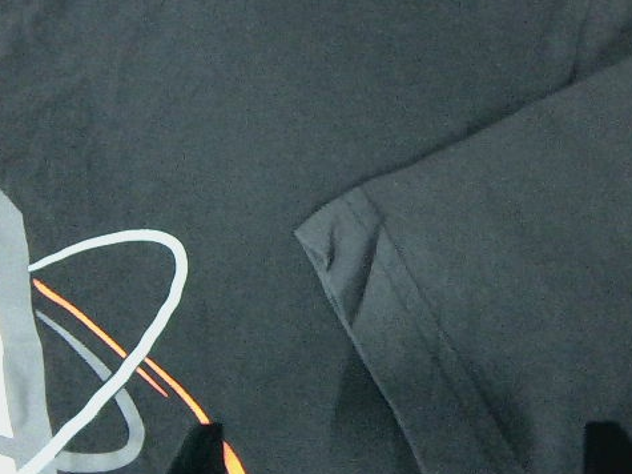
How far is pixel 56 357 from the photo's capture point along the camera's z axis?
0.195 meters

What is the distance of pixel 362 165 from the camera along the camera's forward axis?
189 millimetres

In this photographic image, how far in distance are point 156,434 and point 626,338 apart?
136 millimetres

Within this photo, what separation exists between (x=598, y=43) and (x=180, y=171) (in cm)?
13.7

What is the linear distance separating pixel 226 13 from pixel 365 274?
0.325 feet

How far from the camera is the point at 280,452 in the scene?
0.589ft

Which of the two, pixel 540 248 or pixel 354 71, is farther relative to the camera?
pixel 354 71

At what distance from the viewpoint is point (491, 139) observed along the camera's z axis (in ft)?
0.590

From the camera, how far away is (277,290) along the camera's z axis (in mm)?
187

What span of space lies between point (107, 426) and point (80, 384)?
15 mm

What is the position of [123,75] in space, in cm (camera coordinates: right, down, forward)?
(-6.4, -5.4, 20.7)

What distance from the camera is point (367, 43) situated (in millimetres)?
195

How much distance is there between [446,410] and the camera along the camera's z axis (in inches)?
6.61

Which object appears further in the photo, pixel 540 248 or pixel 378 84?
pixel 378 84

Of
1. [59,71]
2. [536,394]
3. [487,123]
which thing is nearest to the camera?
[536,394]

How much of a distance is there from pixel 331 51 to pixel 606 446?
0.451 ft

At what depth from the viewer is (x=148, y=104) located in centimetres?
20.4

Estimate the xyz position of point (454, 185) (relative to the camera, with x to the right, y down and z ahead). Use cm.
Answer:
(4.1, -1.5, 17.9)

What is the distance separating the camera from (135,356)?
191 mm

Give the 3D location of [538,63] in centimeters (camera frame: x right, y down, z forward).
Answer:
(6.9, -5.4, 18.5)

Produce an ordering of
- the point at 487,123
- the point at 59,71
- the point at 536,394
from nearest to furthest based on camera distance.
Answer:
the point at 536,394 → the point at 487,123 → the point at 59,71

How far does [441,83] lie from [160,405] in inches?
5.11
